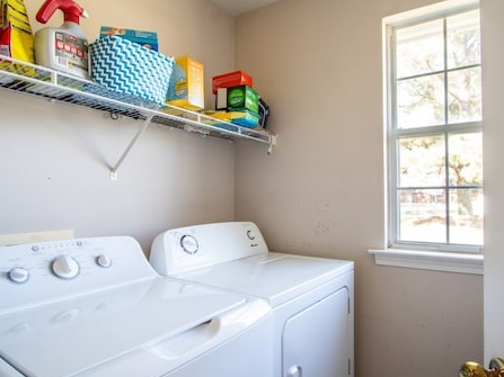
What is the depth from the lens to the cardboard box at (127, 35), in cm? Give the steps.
Edge pixels: (100, 27), (158, 42)
Physical span across the view ≈ 23.5 cm
Apparent span = √((158 - 100)² + (42 - 27)²) = 60 px
Focal length ≈ 320 px
Distance = focal length × physical span / apparent span = 320 × 23.5 / 60 = 125.3 cm
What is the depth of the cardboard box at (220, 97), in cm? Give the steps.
Edge pixels: (220, 88), (220, 109)
Physical span across the view ≈ 12.3 cm
Apparent span = 109 - 88 = 21 px
Distance = focal length × physical span / apparent span = 320 × 12.3 / 21 = 187.4 cm
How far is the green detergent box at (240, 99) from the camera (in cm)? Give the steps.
Edge pixels: (226, 99), (259, 99)
Physical span across the view ≈ 17.9 cm
Apparent span = 259 - 226 = 33 px
Distance = focal length × physical span / apparent span = 320 × 17.9 / 33 = 173.6 cm
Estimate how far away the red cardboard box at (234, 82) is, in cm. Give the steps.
Edge pixels: (211, 84), (252, 77)
Physical span across the view ≈ 22.8 cm
Apparent span = √((252 - 211)² + (84 - 77)²) = 42 px
Distance = focal length × physical span / apparent span = 320 × 22.8 / 42 = 173.7 cm
